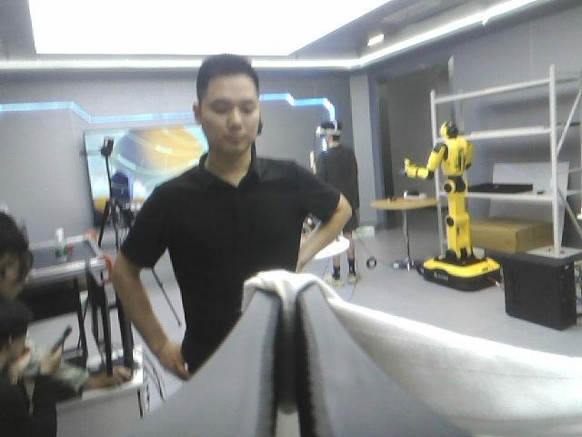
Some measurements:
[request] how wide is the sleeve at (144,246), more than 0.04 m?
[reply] Yes.
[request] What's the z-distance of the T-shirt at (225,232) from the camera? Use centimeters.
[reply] 115.3 cm.
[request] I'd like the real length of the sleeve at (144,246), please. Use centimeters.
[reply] 19.1 cm.
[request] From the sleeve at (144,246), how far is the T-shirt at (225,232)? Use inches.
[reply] 8.6 in.
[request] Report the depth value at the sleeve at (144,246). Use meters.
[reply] 1.176 m.
